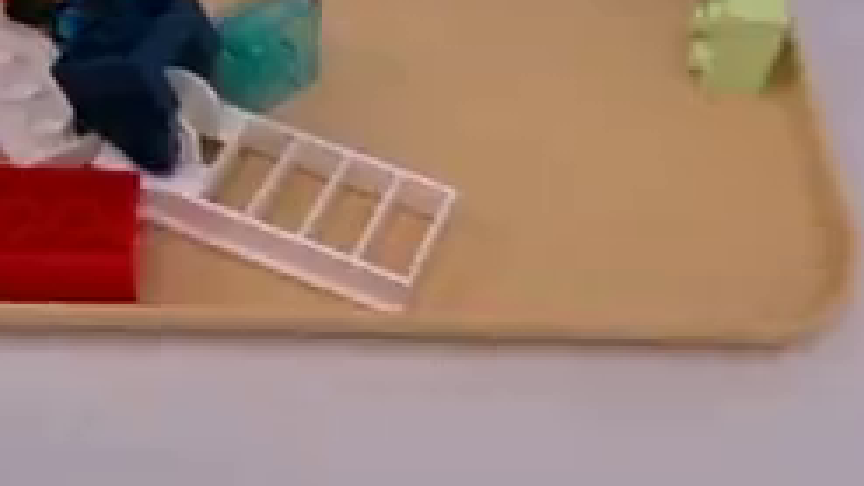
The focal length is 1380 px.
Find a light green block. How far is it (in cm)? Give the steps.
Location: (739, 29)
Edges: (690, 22), (788, 22)
Size in the image = 788 − 690 = 98 px
True size ≈ 3.0 cm
Depth = focal length × true size / size in the image = 1380 × 3.0 / 98 = 42.2 cm
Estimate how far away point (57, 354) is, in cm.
36.7
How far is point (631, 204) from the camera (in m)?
0.413
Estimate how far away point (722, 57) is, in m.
0.431
